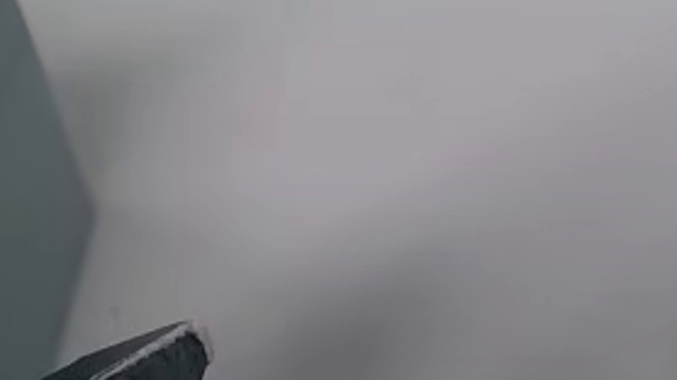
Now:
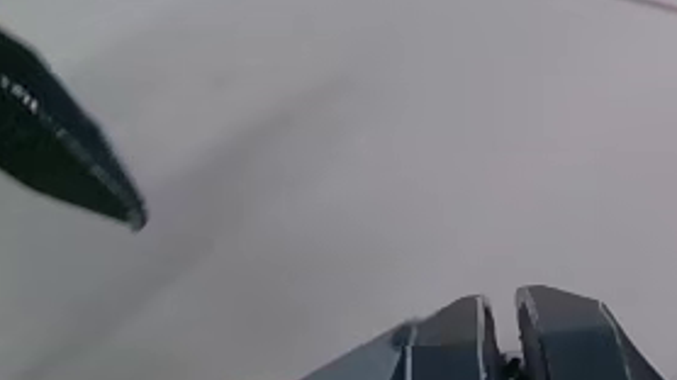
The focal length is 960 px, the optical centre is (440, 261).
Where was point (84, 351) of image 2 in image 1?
out of view
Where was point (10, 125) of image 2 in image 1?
moved
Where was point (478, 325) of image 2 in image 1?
on the gripper
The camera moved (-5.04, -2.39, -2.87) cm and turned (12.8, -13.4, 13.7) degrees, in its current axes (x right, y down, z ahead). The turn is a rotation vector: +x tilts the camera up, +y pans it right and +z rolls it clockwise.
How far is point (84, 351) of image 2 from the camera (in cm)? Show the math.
Match in image 1: out of view, so can't triangulate
Depth ≈ 29.2 cm
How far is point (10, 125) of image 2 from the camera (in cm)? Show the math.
Match in image 1: it moved, so can't triangulate
Depth ≈ 19.6 cm
